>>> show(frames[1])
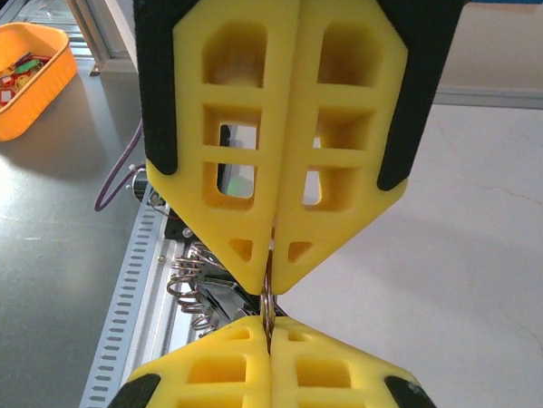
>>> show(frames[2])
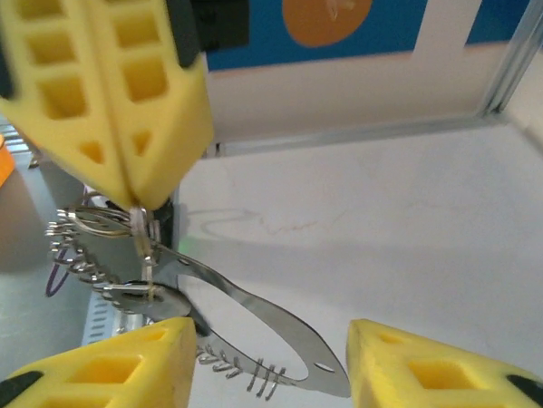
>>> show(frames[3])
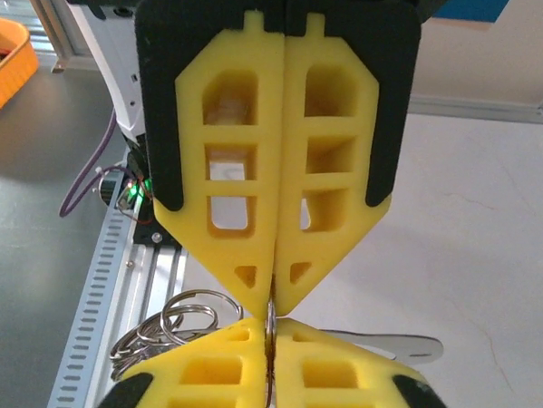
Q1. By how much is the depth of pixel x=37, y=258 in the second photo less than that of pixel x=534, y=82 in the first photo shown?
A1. 15.8 cm

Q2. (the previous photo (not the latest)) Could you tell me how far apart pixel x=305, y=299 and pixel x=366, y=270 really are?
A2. approximately 10.7 cm

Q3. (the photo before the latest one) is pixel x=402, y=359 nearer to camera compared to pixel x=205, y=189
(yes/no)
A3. yes

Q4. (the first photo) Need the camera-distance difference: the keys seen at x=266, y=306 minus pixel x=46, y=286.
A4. approximately -38.5 cm

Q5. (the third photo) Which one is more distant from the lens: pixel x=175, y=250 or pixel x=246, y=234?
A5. pixel x=175, y=250

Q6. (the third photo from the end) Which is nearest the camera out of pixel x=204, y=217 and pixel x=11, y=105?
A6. pixel x=204, y=217

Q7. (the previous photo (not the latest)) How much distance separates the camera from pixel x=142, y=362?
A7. approximately 6.8 cm

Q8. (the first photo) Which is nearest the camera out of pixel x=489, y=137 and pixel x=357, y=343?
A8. pixel x=357, y=343

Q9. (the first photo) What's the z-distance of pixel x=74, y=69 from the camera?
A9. approximately 67.9 cm

